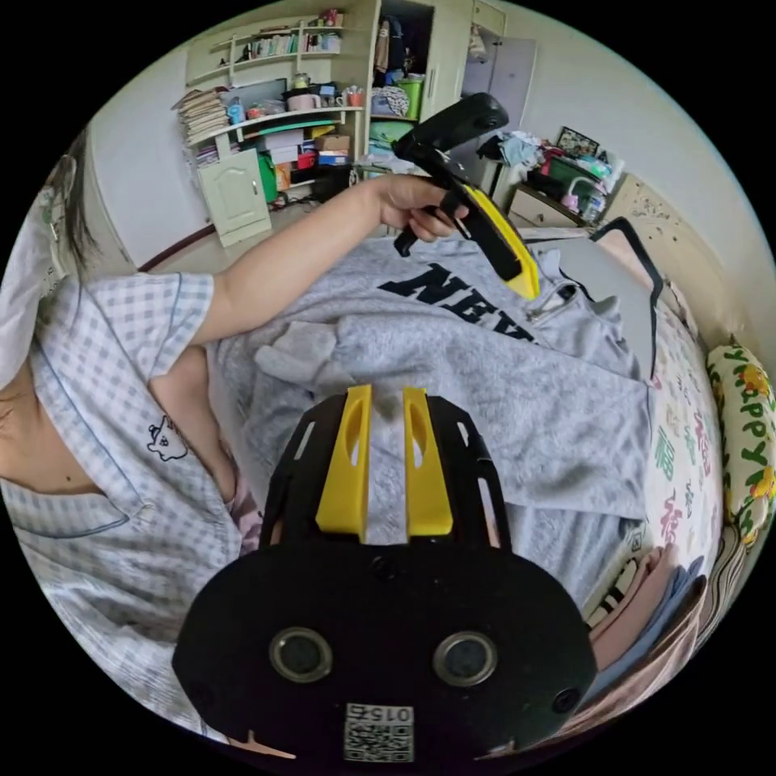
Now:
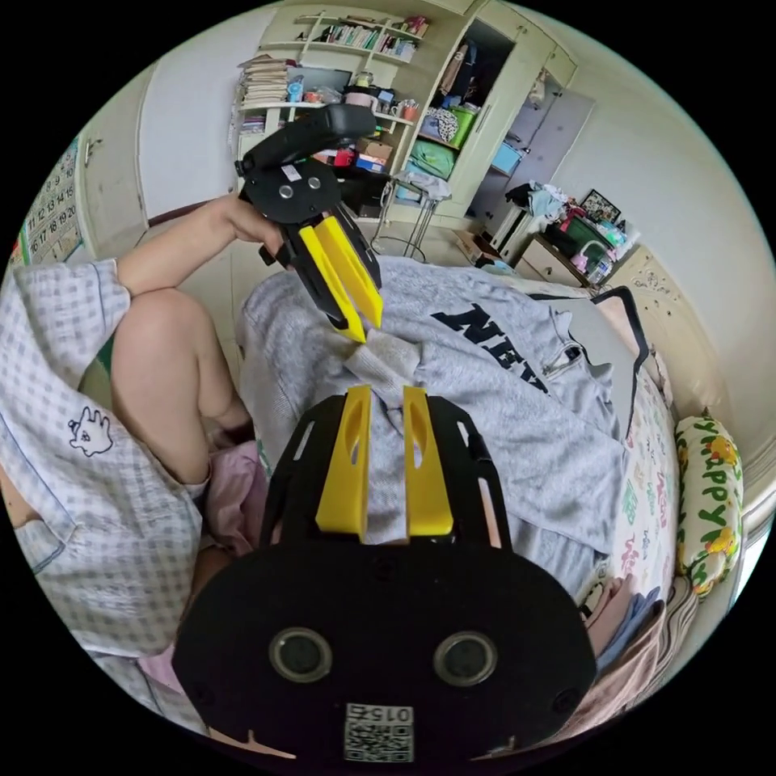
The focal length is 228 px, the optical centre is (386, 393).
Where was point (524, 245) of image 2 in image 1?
[509, 197]
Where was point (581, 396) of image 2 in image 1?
[584, 338]
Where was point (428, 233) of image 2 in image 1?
hidden
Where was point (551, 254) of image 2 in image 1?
[539, 200]
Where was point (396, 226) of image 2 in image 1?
hidden
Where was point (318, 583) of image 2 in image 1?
on the gripper
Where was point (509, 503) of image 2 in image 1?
hidden
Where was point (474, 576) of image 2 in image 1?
on the gripper
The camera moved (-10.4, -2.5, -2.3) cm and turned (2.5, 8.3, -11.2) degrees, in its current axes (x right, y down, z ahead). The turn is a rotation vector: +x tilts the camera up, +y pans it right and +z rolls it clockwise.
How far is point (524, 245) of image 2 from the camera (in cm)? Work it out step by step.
In image 1: (509, 197)
Lens distortion: too large to triangulate
Depth by eye ≈ 148.6 cm
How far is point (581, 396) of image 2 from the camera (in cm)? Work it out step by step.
In image 1: (584, 338)
Lens distortion: too large to triangulate
Depth by eye ≈ 38.8 cm
